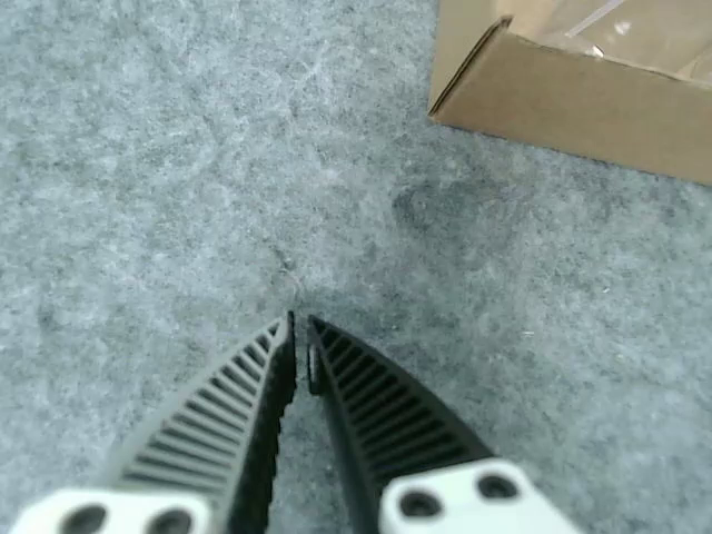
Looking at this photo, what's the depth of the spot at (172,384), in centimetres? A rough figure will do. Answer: 15 cm
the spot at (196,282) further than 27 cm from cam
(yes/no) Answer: no
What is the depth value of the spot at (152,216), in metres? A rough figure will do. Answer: 0.16 m
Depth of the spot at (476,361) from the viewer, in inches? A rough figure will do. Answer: 6 in
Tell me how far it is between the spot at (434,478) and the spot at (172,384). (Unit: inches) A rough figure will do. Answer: 4 in
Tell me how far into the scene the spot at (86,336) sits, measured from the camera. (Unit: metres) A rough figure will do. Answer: 0.15 m
